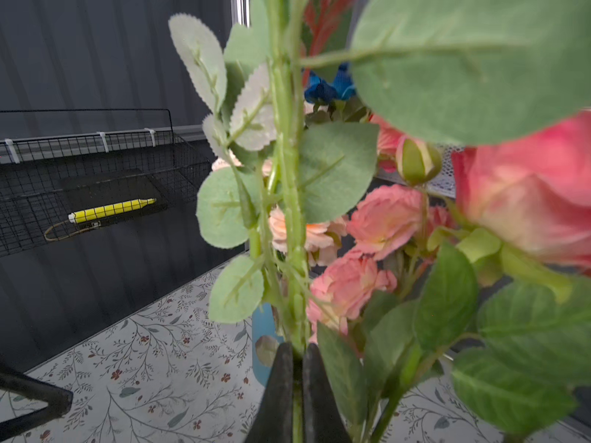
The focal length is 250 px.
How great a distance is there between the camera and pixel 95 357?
0.510 meters

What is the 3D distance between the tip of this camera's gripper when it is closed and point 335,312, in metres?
0.065

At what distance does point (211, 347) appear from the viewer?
0.535 m

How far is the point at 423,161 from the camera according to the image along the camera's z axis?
154mm

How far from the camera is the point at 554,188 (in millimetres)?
80

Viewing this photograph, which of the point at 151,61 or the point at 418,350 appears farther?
the point at 151,61

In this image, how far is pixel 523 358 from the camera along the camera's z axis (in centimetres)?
10.2

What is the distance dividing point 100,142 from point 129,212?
0.162 metres

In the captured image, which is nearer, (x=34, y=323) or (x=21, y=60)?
(x=21, y=60)

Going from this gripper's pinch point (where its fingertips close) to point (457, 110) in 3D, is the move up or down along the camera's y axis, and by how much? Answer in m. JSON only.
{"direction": "up", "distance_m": 0.070}

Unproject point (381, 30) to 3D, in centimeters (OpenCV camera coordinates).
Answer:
(1.9, -4.0, 5.5)

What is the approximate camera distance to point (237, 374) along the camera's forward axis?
0.490 metres

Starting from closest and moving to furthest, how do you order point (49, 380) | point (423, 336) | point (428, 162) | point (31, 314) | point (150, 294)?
1. point (423, 336)
2. point (428, 162)
3. point (49, 380)
4. point (31, 314)
5. point (150, 294)

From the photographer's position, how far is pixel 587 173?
74mm

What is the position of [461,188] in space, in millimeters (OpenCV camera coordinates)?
(74, -14, 108)

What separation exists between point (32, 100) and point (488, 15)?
2.036 feet

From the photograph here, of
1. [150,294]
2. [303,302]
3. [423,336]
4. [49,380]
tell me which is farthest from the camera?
[150,294]

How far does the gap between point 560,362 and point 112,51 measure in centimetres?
68.7

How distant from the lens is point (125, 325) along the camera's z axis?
1.894 ft

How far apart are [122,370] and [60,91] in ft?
1.621

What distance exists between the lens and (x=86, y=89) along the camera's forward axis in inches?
18.15

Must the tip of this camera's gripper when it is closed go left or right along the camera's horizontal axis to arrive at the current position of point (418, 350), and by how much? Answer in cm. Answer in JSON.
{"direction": "right", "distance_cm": 6.1}

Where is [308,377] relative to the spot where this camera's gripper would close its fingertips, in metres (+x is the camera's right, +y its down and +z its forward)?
(0.004, -0.005, -0.021)

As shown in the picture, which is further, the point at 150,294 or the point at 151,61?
the point at 150,294

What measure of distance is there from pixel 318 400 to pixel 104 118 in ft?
2.034

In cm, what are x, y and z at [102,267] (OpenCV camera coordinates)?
(-44.3, 9.9, 57.9)

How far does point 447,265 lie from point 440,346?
0.135ft
